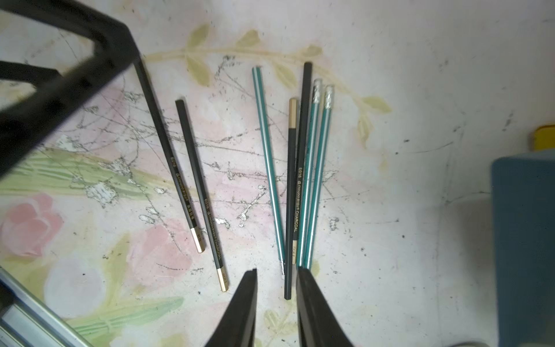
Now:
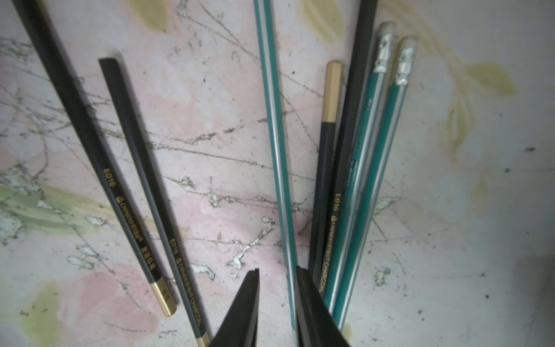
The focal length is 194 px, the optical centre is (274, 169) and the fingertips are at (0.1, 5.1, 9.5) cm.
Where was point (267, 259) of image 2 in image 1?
[262, 213]
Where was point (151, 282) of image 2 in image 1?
[191, 228]
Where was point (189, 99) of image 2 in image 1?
[219, 119]
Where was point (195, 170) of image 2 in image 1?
[220, 158]
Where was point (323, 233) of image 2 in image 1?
[294, 192]
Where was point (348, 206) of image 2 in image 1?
[307, 177]
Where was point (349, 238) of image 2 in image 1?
[309, 195]
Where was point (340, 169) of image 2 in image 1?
[301, 154]
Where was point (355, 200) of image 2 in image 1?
[311, 173]
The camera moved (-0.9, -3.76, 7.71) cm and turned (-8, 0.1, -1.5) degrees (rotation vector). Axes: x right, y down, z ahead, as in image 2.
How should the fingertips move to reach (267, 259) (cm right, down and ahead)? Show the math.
Match in image 1: (262, 213)
Lens distortion: small
Corrected for the turn = (262, 213) rotated by (8, -0.1, 1.5) degrees = (261, 185)
Parallax in y = 185 - 259 = -74 px
Pixels from centre = 185 - 169 = 16 px
Depth = (focal length * move down - pixels from centre * move ahead) / parallax = (194 * (-3.76) - 16 * 7.71) / (-74) = (-729.44 - 123.36) / (-74) = -852.8 / (-74) = 11.5 cm
Right of the camera ~ -0.5 cm
Down from the camera ~ 5.0 cm
Offset = (right, down, depth) - fingertips = (-0.5, 5.0, 11.5) - (0.1, 5.1, 9.5) = (-0.6, -0.1, 2.0) cm
Would the fingertips close on that exact spot? no
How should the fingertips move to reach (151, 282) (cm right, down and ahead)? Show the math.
Match in image 1: (191, 228)
Lens distortion: small
Corrected for the turn = (191, 228) rotated by (8, -0.1, 1.5) degrees = (192, 197)
Parallax in y = 197 - 282 = -85 px
Pixels from centre = 197 - 169 = 28 px
Depth = (focal length * move down - pixels from centre * move ahead) / parallax = (194 * (-3.76) - 28 * 7.71) / (-85) = (-729.44 - 215.88) / (-85) = -945.32 / (-85) = 11.1 cm
Right of the camera ~ -7.1 cm
Down from the camera ~ 6.1 cm
Offset = (right, down, depth) - fingertips = (-7.1, 6.1, 11.1) - (0.1, 5.1, 9.5) = (-7.2, 1.0, 1.6) cm
Would the fingertips close on that exact spot? no
